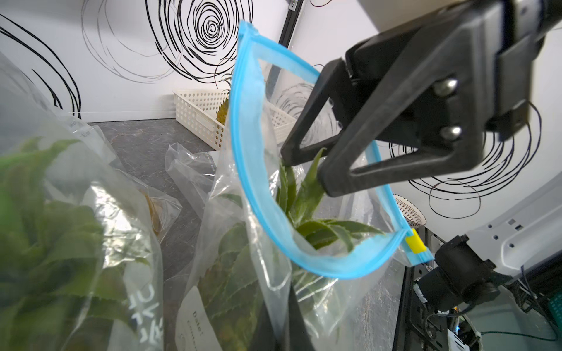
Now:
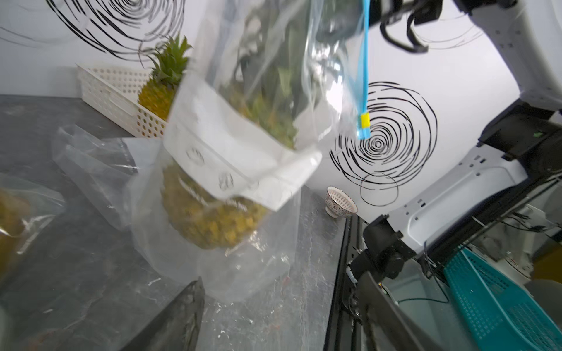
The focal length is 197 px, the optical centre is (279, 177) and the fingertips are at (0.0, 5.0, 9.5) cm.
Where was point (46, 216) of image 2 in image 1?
[172, 218]
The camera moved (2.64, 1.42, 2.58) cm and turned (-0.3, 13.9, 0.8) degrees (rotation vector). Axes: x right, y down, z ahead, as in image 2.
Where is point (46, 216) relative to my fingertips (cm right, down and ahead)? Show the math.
In image 1: (172, 218)
Lens distortion: small
Corrected for the turn = (172, 218) rotated by (0.3, -13.9, -0.8) degrees = (100, 227)
Parallax in x = 100 - 46 = 54 px
Pixels from centre = 100 - 279 = -179 px
Depth = (focal length * move right - pixels from centre * move ahead) / parallax = (197 * 2.64 - (-179) * 2.58) / 54 = (520.08 - (-461.82)) / 54 = 981.9 / 54 = 18.2 cm
Right of the camera ~ -21.7 cm
Down from the camera ~ 3.4 cm
Offset = (right, down, depth) - fingertips = (-21.7, 3.4, 18.2) - (0.0, 5.0, 9.5) = (-21.7, -1.6, 8.7) cm
Between the fingers? no
